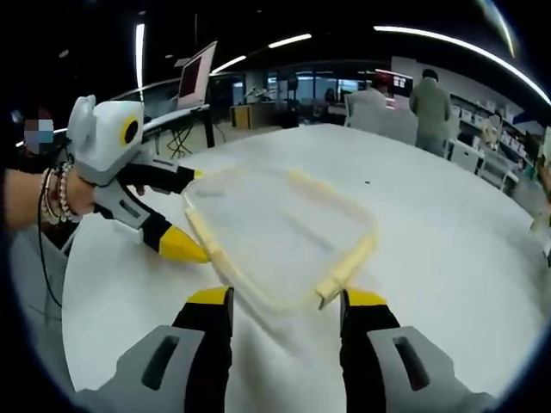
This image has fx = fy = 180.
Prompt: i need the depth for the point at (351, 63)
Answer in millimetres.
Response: 3412 millimetres

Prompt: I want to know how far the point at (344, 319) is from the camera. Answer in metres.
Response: 0.074 metres

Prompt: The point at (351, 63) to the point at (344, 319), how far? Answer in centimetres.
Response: 547.0 centimetres

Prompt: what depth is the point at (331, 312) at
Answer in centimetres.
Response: 13.7 centimetres

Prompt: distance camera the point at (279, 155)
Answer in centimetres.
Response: 46.6 centimetres

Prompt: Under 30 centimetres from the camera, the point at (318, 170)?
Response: no

